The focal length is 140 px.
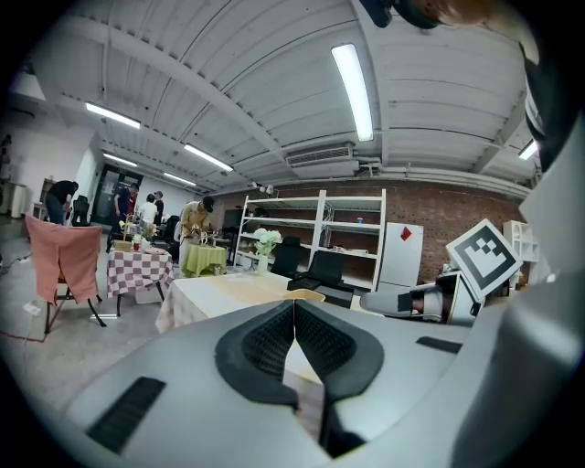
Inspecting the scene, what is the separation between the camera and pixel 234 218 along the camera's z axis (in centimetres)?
375.5

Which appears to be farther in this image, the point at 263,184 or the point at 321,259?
the point at 263,184

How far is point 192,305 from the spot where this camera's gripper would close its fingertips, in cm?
41.3

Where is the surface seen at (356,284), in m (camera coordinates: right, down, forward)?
(0.919, 0.748, 1.807)

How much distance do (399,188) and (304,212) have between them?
6.642ft

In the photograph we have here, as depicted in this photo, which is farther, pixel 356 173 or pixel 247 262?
pixel 247 262

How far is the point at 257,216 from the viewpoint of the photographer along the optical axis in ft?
10.385

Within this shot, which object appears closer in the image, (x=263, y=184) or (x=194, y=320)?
(x=194, y=320)

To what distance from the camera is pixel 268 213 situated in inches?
143.36

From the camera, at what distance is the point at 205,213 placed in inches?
76.51

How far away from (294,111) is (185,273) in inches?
118.01

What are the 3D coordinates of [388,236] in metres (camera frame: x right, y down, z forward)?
(1.326, 0.047, 1.680)

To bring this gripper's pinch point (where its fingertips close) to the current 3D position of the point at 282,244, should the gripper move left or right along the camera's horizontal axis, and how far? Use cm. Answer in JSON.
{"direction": "left", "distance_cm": 16.3}

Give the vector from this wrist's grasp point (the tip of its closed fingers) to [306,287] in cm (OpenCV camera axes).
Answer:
(5.8, 19.6, 49.0)

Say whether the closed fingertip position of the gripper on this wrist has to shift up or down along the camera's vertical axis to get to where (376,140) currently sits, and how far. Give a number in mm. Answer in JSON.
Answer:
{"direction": "up", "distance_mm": 1592}

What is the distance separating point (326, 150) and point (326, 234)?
1.567 m

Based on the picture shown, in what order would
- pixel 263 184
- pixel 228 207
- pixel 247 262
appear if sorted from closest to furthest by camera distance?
pixel 247 262 → pixel 263 184 → pixel 228 207

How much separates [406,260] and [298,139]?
264.5cm

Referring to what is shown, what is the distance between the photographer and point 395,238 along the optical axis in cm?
162.2

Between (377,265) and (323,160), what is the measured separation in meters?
1.959

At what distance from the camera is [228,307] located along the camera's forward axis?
372 millimetres

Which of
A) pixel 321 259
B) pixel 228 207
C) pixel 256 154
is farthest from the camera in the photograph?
pixel 228 207

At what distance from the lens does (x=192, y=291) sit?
0.402 meters

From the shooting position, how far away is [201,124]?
6.346 ft

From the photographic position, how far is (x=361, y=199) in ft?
6.311

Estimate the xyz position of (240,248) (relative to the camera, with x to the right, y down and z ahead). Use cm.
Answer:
(-122.8, 36.8, 317.2)

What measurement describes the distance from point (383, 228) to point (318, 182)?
6.209 ft
